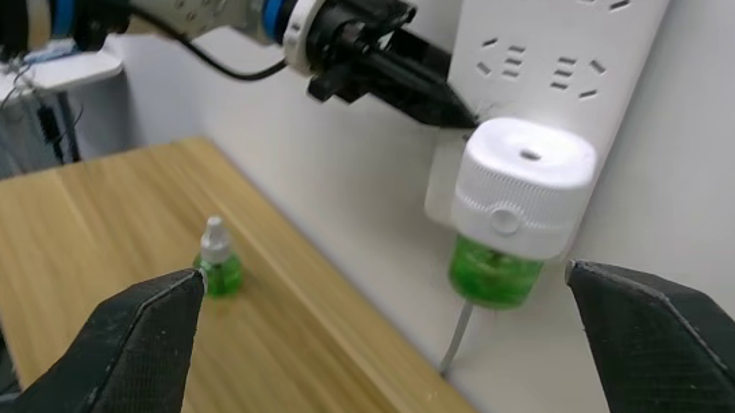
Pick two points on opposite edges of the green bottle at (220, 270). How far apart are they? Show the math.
Real size ≈ 6.7 cm
Endpoints: (204, 233), (230, 294)
Apparent size = √((230 − 204)² + (294 − 233)²) = 66 px
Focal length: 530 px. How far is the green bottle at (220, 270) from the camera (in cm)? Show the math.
Distance from the camera = focal length × real size ÷ apparent size = 530 × 6.7 ÷ 66 = 53.8 cm
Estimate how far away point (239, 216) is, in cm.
62.4
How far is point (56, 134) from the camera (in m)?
1.020
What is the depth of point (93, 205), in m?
0.620
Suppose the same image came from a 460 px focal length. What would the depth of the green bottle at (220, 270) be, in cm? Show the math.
Distance from the camera = focal length × real size ÷ apparent size = 460 × 6.7 ÷ 66 = 46.7 cm
